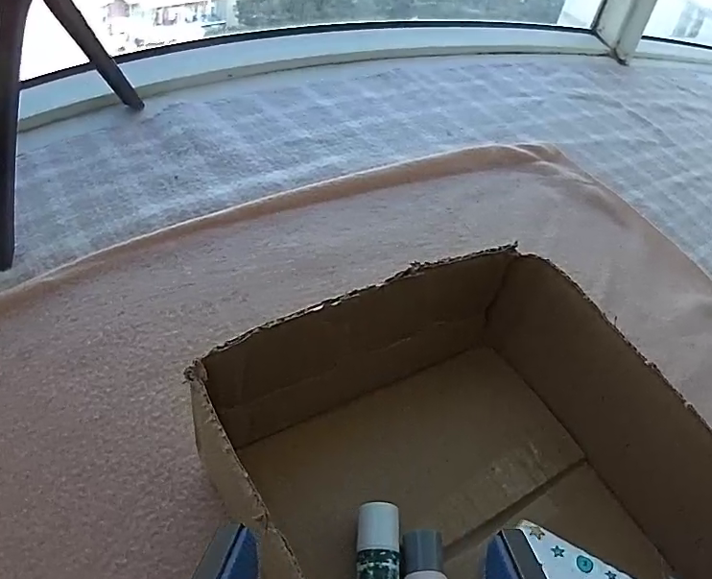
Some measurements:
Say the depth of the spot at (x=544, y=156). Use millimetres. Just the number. 474
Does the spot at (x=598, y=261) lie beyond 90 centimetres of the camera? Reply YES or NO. NO
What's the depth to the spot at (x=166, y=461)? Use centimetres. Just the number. 23.1
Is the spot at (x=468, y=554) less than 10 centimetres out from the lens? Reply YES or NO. NO
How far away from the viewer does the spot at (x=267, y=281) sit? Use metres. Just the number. 0.316
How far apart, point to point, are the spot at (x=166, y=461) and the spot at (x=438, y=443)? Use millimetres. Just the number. 119
